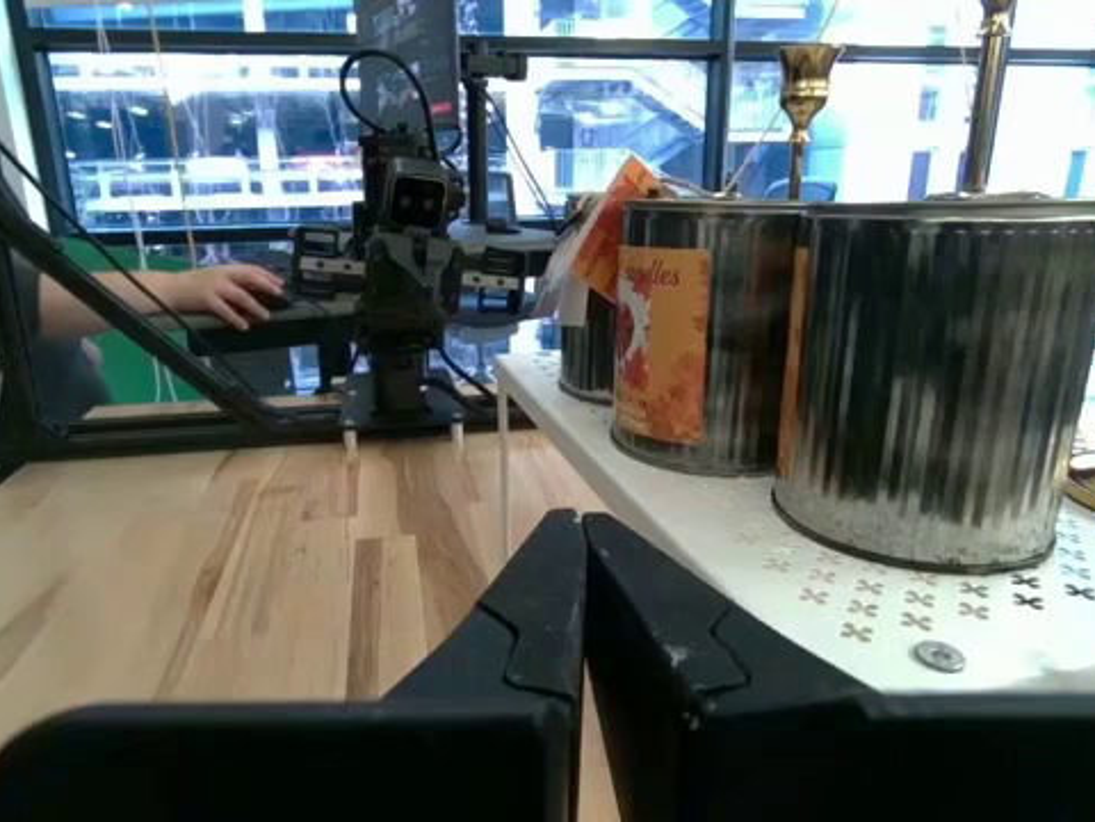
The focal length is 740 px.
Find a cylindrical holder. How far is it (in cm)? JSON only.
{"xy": [950, 286], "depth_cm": 17.3}
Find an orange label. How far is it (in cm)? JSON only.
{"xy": [667, 272], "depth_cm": 24.5}
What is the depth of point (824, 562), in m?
0.20
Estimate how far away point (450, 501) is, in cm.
61.2
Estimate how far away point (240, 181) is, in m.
3.36
